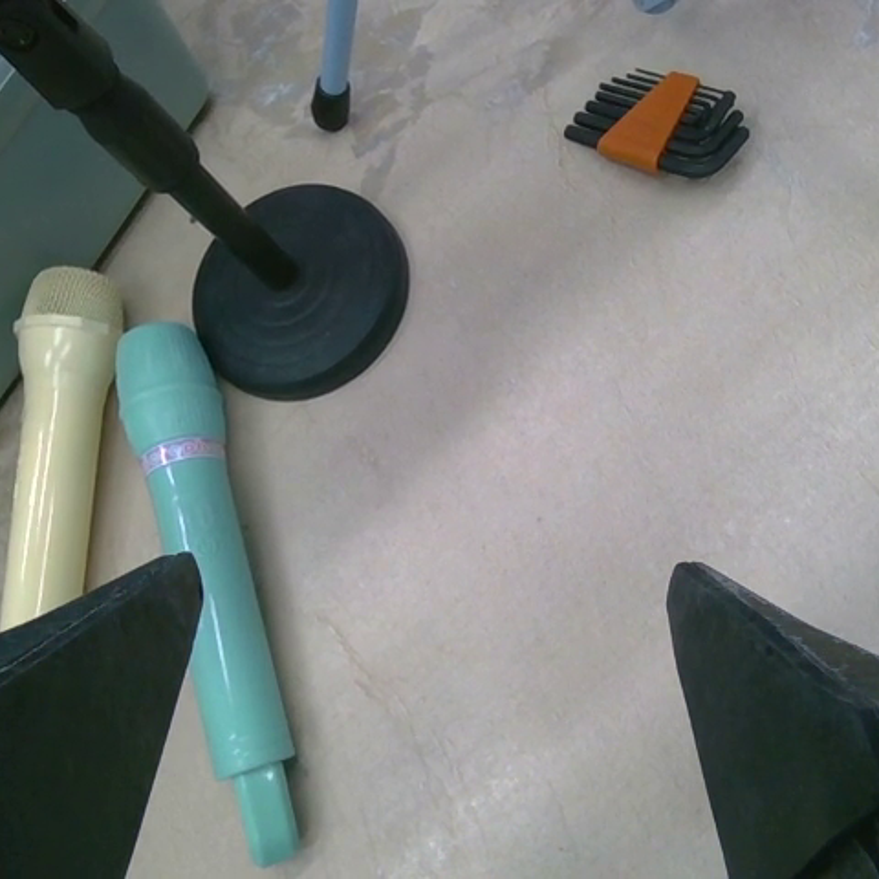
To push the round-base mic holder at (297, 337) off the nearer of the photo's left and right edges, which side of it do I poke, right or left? right
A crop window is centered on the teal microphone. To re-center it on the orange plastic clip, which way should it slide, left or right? right
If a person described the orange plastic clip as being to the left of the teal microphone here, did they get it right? no
